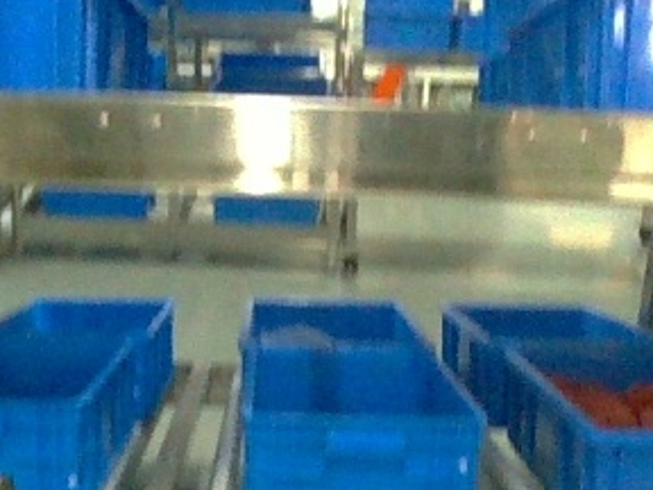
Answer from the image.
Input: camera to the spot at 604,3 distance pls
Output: 1045 millimeters.
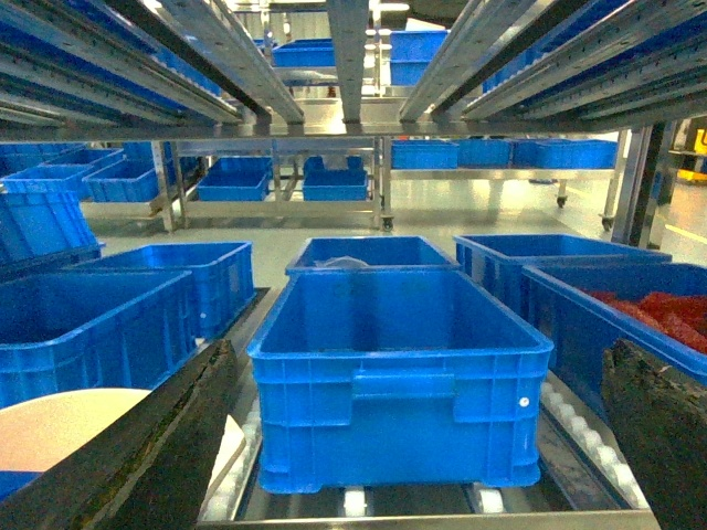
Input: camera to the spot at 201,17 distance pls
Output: 417 millimeters.
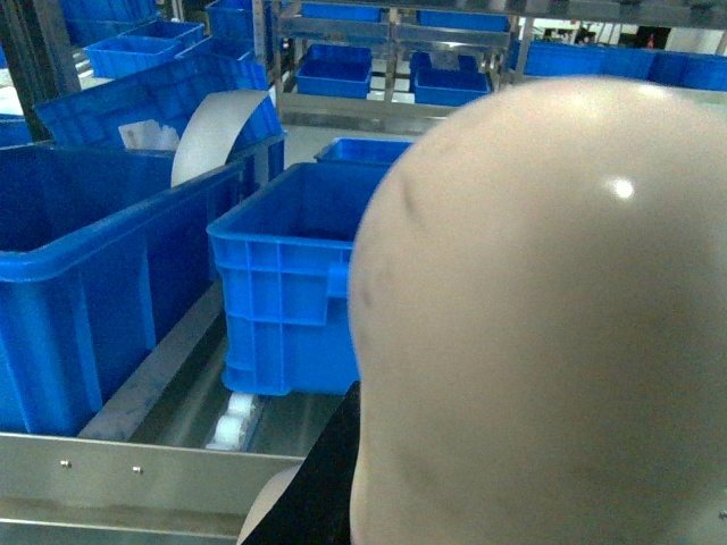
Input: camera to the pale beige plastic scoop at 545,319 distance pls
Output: 51 millimeters.
